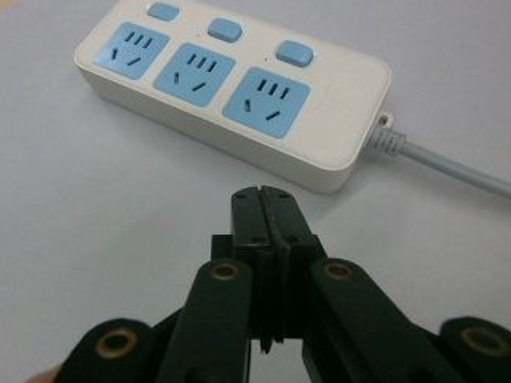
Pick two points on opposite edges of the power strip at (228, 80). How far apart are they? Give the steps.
True size ≈ 7.4 cm
Opposite edges: (202, 140), (255, 20)
Size in the image = √((255 − 202)² + (140 − 20)²) = 131 px
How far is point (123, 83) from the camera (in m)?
0.186
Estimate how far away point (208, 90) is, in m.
0.177
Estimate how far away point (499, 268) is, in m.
0.156
